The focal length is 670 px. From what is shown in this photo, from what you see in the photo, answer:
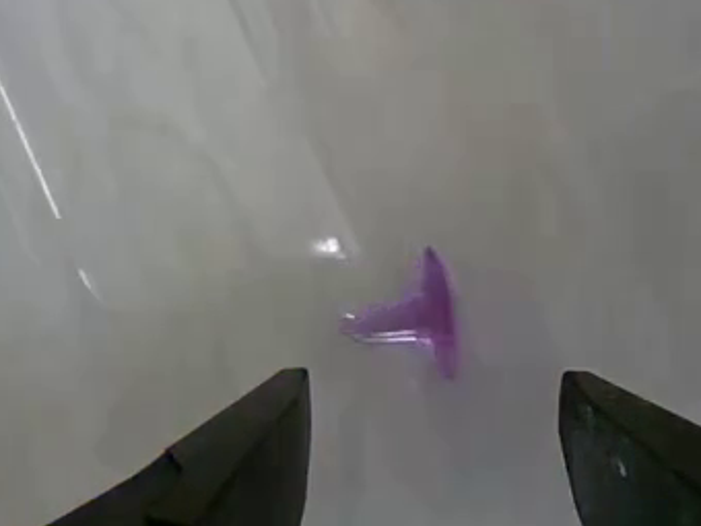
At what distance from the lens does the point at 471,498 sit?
0.13 m

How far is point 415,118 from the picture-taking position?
0.433 feet

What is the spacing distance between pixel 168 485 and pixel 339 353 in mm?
62

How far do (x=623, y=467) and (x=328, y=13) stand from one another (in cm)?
9.8

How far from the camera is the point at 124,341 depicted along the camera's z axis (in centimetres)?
12.3

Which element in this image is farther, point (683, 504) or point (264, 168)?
point (264, 168)

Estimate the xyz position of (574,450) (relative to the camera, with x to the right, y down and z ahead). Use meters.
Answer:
(0.033, 0.028, 0.097)

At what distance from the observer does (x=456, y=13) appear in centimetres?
13.4

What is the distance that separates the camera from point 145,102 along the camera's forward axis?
12.8 cm

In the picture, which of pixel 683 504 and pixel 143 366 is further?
pixel 143 366

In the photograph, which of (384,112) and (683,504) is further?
(384,112)

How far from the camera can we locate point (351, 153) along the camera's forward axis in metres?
0.13

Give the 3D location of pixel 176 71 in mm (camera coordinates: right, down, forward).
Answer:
(-33, -36, 129)

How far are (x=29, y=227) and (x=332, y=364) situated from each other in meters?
0.06

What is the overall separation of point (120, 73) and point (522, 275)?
0.282 feet

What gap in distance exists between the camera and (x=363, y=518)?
0.408 ft

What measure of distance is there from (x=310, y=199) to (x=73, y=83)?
1.92 inches

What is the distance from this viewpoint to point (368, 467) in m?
0.12

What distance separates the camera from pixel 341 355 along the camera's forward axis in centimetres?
12.7

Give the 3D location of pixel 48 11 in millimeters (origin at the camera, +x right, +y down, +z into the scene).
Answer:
(-56, -47, 128)
